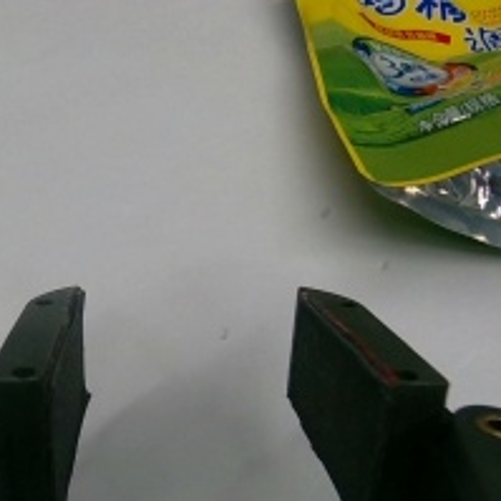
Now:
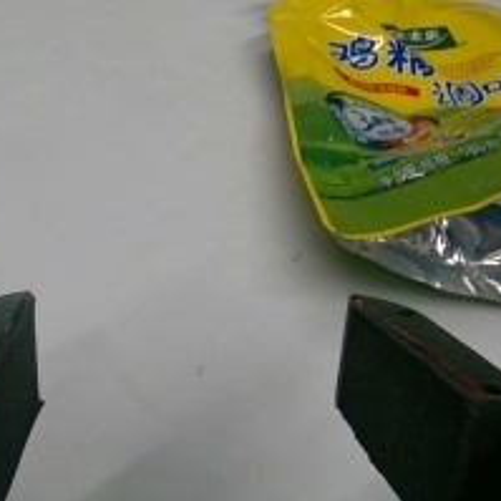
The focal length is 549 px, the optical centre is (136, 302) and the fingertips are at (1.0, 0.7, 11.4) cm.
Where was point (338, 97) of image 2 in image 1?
[365, 43]
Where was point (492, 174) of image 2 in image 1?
out of view
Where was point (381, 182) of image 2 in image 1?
[421, 127]
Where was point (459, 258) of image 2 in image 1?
out of view
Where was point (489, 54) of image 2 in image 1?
out of view
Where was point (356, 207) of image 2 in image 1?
[394, 154]
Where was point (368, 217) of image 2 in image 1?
[409, 164]
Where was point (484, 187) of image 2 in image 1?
out of view
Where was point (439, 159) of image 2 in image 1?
[486, 100]
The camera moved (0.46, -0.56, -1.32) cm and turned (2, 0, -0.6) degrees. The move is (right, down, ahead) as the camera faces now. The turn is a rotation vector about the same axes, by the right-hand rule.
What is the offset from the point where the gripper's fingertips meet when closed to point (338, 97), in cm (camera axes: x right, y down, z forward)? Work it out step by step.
Match in image 1: (365, 43)
Lens distortion: small
With the camera's turn undone = (365, 43) rotated by (-2, 0, 0.6) degrees = (364, 68)
Shift in y = 68 - 97 = -29 px
Pixels from centre = 68 - 302 = -234 px
Depth = (focal length * move down - pixels from centre * move ahead) / shift = (549 * (-0.56) - (-234) * (-1.32)) / (-29) = (-307.44 - 308.88) / (-29) = -616.32 / (-29) = 21.3 cm
Right of the camera = (x - centre x) * depth / focal length = (338 - 136) * 21.3 / 549 = 7.8 cm
Down from the camera = (y - centre y) * depth / focal length = (97 - 302) * 21.3 / 549 = -8.0 cm
Offset = (right, down, depth) - fingertips = (7.8, -8.0, 21.3) - (1.0, 0.7, 11.4) = (6.8, -8.7, 9.9) cm
Between the fingers? no
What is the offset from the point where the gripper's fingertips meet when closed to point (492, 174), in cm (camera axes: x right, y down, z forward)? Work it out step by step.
Match in image 1: out of view, so can't triangulate
Depth by eye: about 14.4 cm
Right of the camera = (x - centre x) * depth / focal length = (492 - 136) * 14.4 / 549 = 9.3 cm
Down from the camera = (y - centre y) * depth / focal length = (174 - 302) * 14.4 / 549 = -3.4 cm
Offset = (right, down, depth) - fingertips = (9.3, -3.4, 14.4) - (1.0, 0.7, 11.4) = (8.3, -4.1, 3.0) cm
Between the fingers? no
